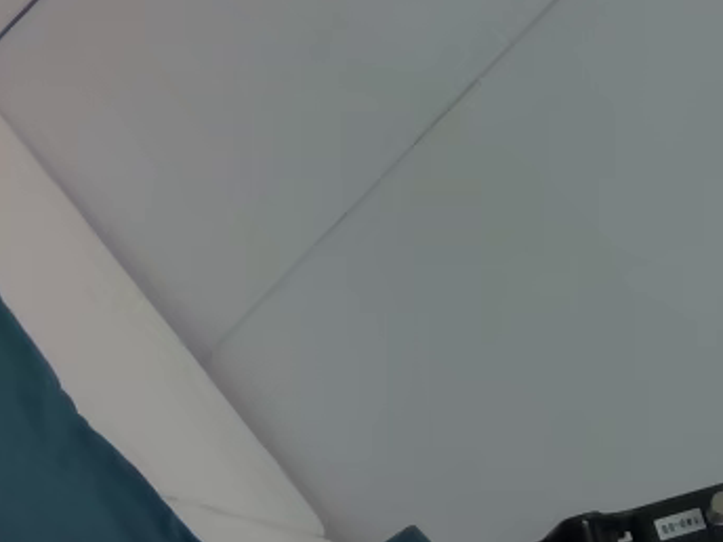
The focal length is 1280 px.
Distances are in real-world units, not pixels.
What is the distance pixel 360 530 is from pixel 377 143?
303mm

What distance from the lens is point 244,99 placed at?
3.542 ft

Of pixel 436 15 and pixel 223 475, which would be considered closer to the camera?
pixel 223 475

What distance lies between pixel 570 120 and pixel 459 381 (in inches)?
8.44

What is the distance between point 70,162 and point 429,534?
462 millimetres

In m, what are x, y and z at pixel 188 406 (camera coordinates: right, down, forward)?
(-0.122, 0.096, 0.917)

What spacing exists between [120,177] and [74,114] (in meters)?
0.079

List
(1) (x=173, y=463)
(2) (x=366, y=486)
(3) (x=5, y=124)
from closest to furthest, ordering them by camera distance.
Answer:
(1) (x=173, y=463)
(2) (x=366, y=486)
(3) (x=5, y=124)

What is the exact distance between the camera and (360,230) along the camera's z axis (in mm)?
1010

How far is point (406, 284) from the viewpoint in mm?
984

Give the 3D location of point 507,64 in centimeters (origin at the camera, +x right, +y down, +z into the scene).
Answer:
(11.3, -16.1, 99.1)

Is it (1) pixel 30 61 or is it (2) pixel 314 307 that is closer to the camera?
(2) pixel 314 307

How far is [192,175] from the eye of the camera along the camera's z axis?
1083 mm

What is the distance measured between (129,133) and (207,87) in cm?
8.0

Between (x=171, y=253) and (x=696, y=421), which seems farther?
(x=171, y=253)

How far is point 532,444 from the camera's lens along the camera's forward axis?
913 mm

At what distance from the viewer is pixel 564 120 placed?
0.962m

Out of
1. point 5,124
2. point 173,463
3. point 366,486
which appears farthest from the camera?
point 5,124

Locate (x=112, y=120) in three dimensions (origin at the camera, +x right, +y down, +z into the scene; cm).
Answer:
(-21.2, -12.9, 112.6)

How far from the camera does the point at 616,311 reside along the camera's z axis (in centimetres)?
91.1

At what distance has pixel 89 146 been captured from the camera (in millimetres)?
1130

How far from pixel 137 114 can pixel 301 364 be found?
0.276 meters

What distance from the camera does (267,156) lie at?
1.059 metres
